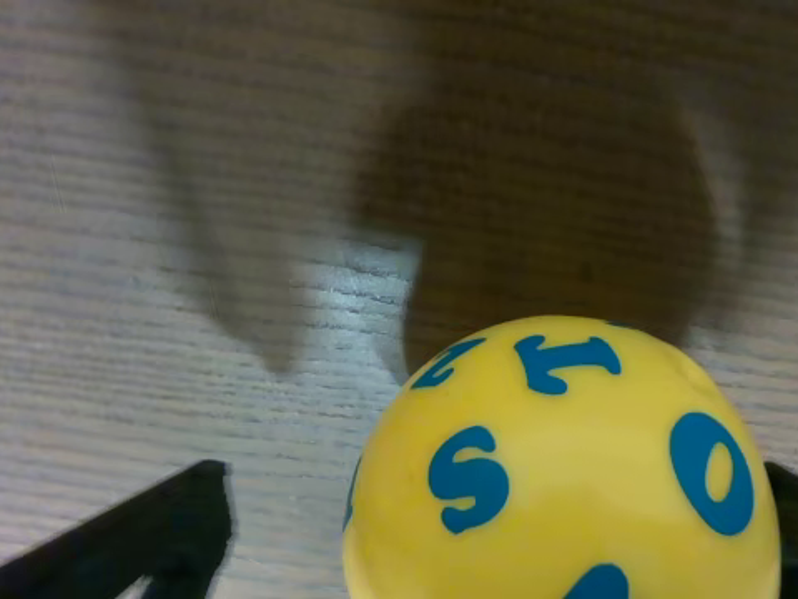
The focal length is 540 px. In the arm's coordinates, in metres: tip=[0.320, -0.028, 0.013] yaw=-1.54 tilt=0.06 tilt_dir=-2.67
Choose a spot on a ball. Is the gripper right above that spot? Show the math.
Ball: pixel (562, 476)
Going straight down, the gripper lands at: (471, 397)
Gap right in the picture ~ 0.010 m
Gap up in the picture ~ 0.028 m, after correcting for the viewing angle (in raw pixels, the point is below the landing spot)
Picture right, in the arm's axes = (cos(yaw), sin(yaw)) = (cos(-1.54), sin(-1.54)) = (0.031, -1.000)
Picture up, in the arm's axes = (-sin(yaw), cos(yaw)) = (1.000, 0.031)
Move = gap right * picture right + gap up * picture up = 0.010 * (0.031, -1.000) + 0.028 * (1.000, 0.031) = (0.028, -0.009) m
Target = tip + move = (0.320, -0.028) + (0.028, -0.009) = (0.348, -0.037) m
Length of the move = sqrt(0.028**2 + (-0.009)**2) = 0.029 m
Lined up (within 0.02 m)? 0.029 >= 0.02, so no
